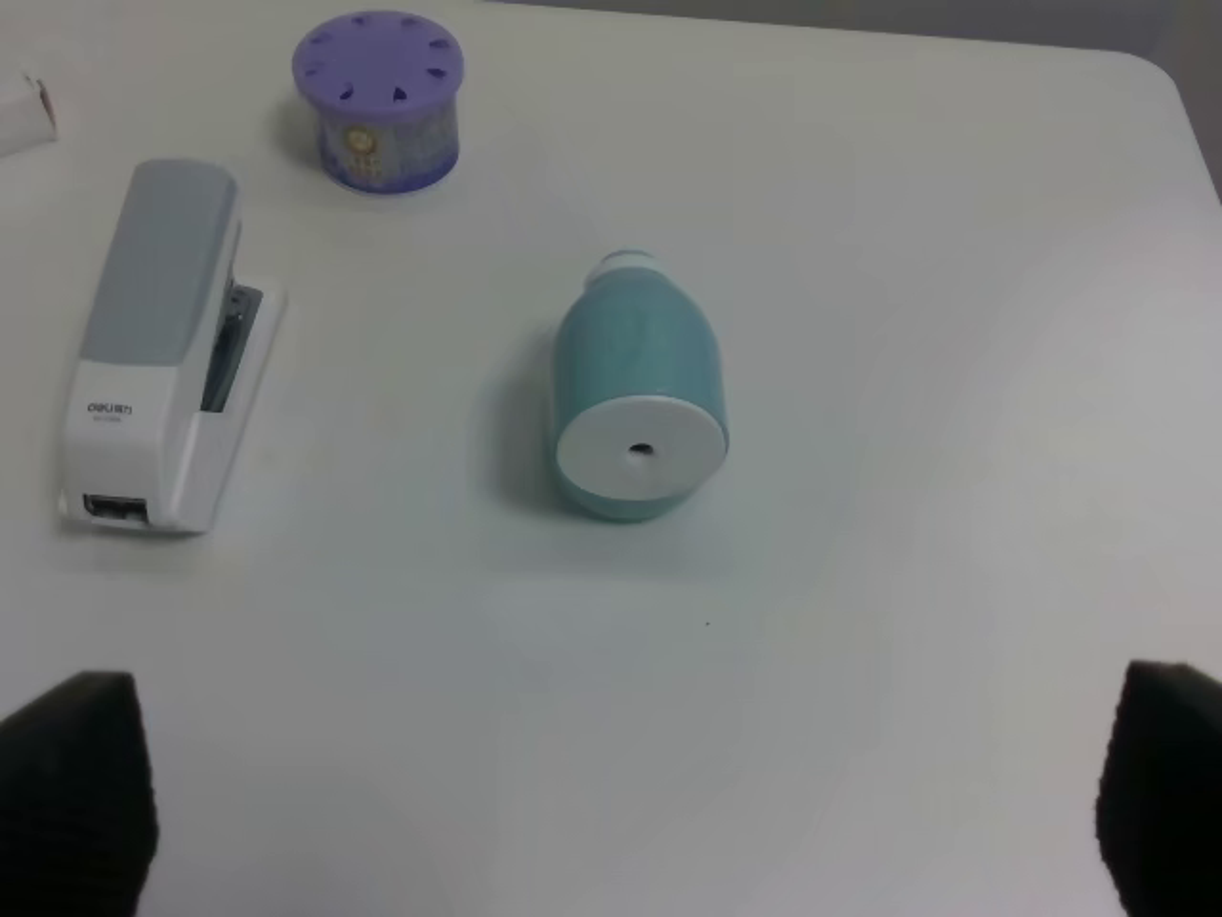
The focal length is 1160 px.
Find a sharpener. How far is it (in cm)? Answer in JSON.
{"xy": [640, 390], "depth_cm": 37.8}
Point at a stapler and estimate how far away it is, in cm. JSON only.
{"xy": [161, 346], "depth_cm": 41.0}
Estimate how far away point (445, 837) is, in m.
0.374
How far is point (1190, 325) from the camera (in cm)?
54.9
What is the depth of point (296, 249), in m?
0.533
